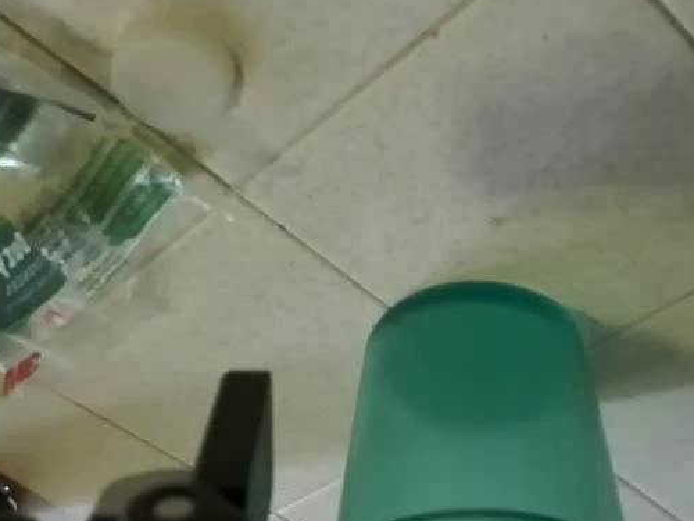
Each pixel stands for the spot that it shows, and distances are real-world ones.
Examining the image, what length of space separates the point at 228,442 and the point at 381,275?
0.15m

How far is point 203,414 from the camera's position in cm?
33.2

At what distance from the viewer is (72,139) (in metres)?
0.25

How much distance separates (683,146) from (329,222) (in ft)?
0.30

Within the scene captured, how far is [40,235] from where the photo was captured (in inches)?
10.69

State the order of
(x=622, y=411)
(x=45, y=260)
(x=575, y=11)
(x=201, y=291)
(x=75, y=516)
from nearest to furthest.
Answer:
(x=575, y=11)
(x=45, y=260)
(x=201, y=291)
(x=622, y=411)
(x=75, y=516)

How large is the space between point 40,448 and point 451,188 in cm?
18.2

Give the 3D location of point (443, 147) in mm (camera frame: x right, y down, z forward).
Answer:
(24, -27, 250)

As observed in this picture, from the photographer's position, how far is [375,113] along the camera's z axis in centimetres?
24.4

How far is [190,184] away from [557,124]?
0.09m

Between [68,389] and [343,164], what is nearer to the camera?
[343,164]

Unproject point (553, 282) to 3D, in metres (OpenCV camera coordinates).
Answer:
(0.056, 0.006, 0.279)

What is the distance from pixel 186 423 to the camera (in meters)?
0.34

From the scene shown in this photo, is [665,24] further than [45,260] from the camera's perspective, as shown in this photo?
No

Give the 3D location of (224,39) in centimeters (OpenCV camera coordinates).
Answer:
(-2.8, -5.0, 23.3)

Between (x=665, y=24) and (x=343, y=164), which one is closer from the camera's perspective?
(x=665, y=24)

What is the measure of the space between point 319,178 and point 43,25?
75 mm

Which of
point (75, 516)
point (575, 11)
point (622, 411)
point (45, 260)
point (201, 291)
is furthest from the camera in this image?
point (75, 516)

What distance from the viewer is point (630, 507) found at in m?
0.35

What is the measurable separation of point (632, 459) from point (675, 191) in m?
0.12

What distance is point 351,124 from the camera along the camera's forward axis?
247mm

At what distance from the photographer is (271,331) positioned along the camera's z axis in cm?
30.1

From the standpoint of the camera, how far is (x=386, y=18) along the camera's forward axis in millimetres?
227
